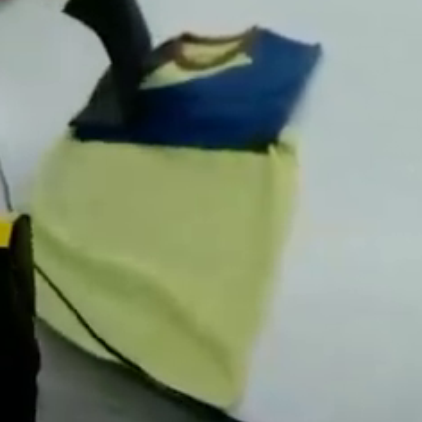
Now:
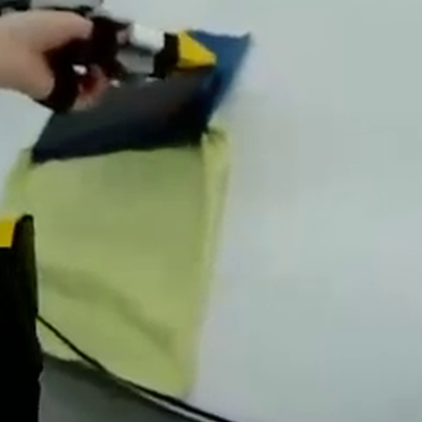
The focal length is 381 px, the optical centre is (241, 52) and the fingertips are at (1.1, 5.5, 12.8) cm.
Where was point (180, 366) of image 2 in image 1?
[232, 377]
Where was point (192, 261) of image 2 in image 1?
[252, 274]
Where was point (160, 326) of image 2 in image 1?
[213, 335]
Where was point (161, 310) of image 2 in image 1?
[216, 319]
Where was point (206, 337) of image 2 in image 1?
[261, 350]
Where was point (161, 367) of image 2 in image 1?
[212, 376]
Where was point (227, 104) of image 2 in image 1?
[296, 117]
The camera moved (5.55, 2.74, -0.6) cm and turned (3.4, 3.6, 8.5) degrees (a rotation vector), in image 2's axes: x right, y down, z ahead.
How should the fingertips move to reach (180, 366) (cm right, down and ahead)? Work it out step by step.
Same point in image 1: (232, 377)
Lens distortion: too large to triangulate
Estimated depth ~ 18.1 cm
Right of the camera ~ -4.0 cm
Down from the camera ~ 20.3 cm
From the fingertips = (right, down, depth) - fingertips = (-4.0, 20.3, 18.1) - (1.1, 5.5, 12.8) = (-5.1, 14.8, 5.3) cm
If I closed now, would that point be between the fingertips? no
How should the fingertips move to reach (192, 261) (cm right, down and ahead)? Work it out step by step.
Same point in image 1: (252, 274)
Lens distortion: too large to triangulate
Estimated depth ~ 25.2 cm
Right of the camera ~ -3.7 cm
Down from the camera ~ 15.6 cm
From the fingertips = (right, down, depth) - fingertips = (-3.7, 15.6, 25.2) - (1.1, 5.5, 12.8) = (-4.8, 10.1, 12.4) cm
If I closed now, would that point be between the fingertips? no
